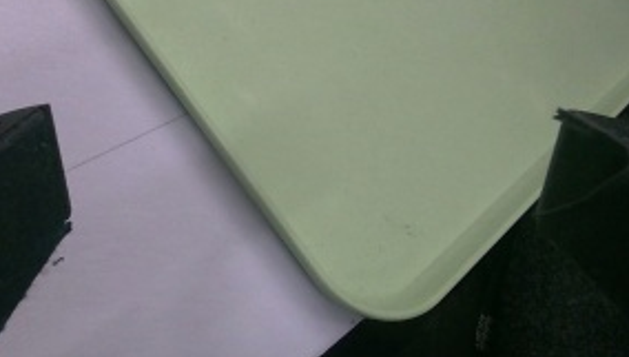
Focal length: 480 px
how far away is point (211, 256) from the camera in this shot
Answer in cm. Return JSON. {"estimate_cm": 17}
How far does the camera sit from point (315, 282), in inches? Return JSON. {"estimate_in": 7}
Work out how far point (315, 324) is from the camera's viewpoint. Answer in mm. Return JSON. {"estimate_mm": 178}
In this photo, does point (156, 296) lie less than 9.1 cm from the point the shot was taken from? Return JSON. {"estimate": false}
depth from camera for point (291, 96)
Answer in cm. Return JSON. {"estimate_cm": 21}
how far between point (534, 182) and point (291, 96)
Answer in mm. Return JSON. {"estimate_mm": 125}
